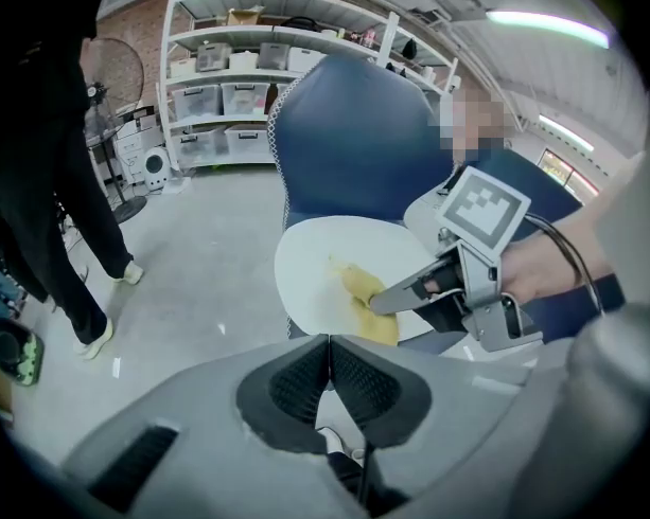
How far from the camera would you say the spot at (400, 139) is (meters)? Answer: The camera is 0.302 meters from the spot at (400, 139).
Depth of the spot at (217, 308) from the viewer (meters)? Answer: Roughly 0.631 meters from the viewpoint.
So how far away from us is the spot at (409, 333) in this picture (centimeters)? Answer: I'd estimate 22.8 centimeters.
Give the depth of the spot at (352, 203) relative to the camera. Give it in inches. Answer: That's 16.1 inches.
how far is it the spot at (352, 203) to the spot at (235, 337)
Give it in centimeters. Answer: It's about 66.9 centimeters.
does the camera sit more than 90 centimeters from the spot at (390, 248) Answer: no
